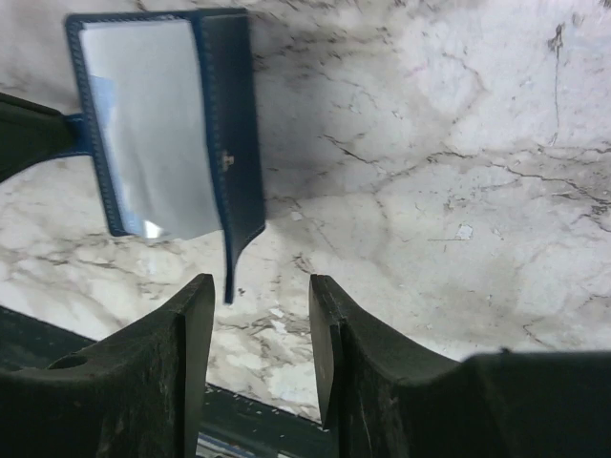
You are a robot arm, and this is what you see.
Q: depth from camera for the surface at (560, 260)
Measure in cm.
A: Estimated at 19.2 cm.
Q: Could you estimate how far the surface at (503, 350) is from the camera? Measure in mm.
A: About 220 mm.
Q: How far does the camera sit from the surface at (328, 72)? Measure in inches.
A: I'd estimate 7.3 in.
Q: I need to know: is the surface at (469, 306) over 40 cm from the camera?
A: nope
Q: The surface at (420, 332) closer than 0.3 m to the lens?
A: yep
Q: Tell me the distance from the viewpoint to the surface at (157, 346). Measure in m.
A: Its depth is about 0.082 m.
